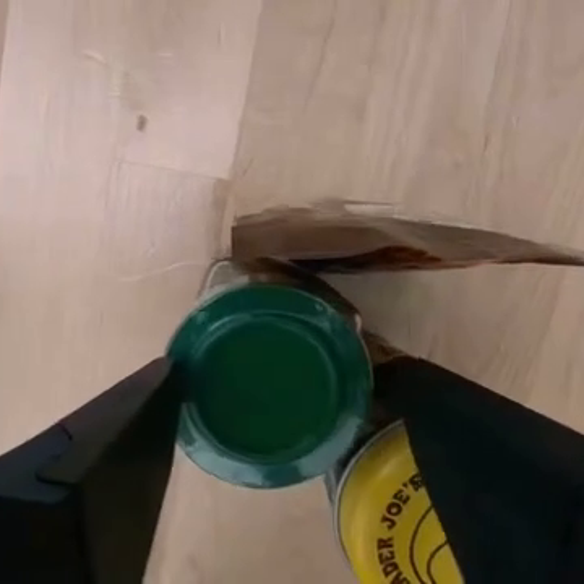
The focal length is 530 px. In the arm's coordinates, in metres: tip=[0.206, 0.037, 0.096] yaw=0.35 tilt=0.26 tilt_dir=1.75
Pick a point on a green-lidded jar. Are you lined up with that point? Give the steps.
Green-lidded jar: at (271, 362)
Where the gripper would land: (289, 389)
Offset right in the image ≈ -0.005 m
Offset up in the image ≈ 0.006 m
Image right, in the arm's axes = (cos(yaw), sin(yaw)) = (cos(0.35), sin(0.35)) = (0.939, 0.343)
Image up, in the arm's axes = (-sin(yaw), cos(yaw)) = (-0.343, 0.939)
Move = offset right × image right + offset up × image up = -0.005 × (0.939, 0.343) + 0.006 × (-0.343, 0.939) = (-0.007, 0.004) m
Goal = tip + move = (0.206, 0.037) + (-0.007, 0.004) = (0.199, 0.041) m
Length of the move = √((-0.007)² + 0.004²) = 0.008 m
Lined up (within 0.02 m)? 0.008 < 0.02, so yes
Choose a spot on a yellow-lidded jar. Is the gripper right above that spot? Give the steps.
Yellow-lidded jar: at (386, 521)
Where the gripper would land: (289, 389)
Offset right in the image ≈ 0.020 m
Offset up in the image ≈ -0.030 m
Image right, in the arm's axes = (cos(yaw), sin(yaw)) = (cos(0.35), sin(0.35)) = (0.939, 0.343)
Image up, in the arm's axes = (-sin(yaw), cos(yaw)) = (-0.343, 0.939)
Move = offset right × image right + offset up × image up = 0.020 × (0.939, 0.343) + (-0.030) × (-0.343, 0.939) = (0.029, -0.021) m
Goal = tip + move = (0.206, 0.037) + (0.029, -0.021) = (0.235, 0.016) m
Length of the move = √(0.029² + (-0.021)²) = 0.036 m
Lined up (within 0.02 m)? 0.036 ≥ 0.02, so no
